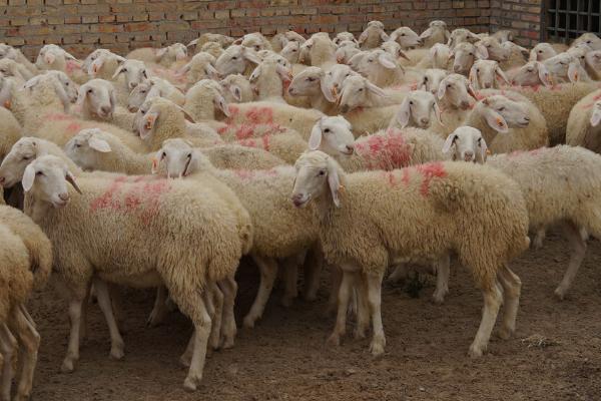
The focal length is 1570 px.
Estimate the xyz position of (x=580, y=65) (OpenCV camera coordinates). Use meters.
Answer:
(3.01, -1.45, 16.88)

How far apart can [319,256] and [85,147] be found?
2.01 meters

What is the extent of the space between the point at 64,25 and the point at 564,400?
12.8 meters

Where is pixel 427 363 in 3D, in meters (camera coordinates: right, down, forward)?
(0.85, 1.09, 10.48)

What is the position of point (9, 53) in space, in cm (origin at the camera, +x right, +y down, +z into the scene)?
(-337, -170, 1819)

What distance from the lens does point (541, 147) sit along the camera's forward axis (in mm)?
13266

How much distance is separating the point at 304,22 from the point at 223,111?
8.74 metres

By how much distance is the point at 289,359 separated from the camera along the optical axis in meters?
10.6

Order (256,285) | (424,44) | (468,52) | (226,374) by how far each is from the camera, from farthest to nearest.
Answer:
(424,44) → (468,52) → (256,285) → (226,374)

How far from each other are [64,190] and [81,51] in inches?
439

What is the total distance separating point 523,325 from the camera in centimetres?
1136

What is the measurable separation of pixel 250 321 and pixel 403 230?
1549 mm

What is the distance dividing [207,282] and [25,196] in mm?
1411

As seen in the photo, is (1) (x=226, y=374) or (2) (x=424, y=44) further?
(2) (x=424, y=44)

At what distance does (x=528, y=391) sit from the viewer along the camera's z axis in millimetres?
9731

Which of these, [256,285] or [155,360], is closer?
[155,360]

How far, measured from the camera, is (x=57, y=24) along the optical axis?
2079 cm

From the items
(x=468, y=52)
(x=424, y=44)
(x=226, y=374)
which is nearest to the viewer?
(x=226, y=374)

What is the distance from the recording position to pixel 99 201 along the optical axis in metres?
10.4

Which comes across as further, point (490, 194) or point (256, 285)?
point (256, 285)

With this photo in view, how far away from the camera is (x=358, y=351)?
10815mm

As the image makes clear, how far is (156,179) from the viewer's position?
1083 centimetres

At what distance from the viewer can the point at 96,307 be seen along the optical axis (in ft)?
40.1
